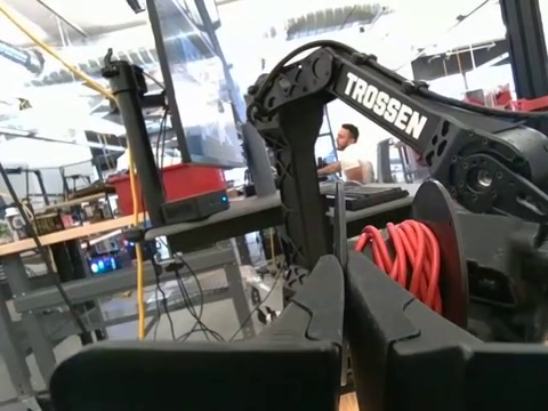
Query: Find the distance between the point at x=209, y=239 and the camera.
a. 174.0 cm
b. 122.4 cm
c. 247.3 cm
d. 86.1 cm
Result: d
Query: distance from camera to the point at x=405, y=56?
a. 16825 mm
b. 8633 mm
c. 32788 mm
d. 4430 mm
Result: d
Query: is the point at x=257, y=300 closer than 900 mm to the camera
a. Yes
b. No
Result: b
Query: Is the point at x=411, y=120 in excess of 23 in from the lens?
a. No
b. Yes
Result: a
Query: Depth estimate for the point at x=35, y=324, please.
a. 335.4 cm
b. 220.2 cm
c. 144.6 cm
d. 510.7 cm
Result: b
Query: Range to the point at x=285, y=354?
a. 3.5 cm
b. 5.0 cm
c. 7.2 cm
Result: a
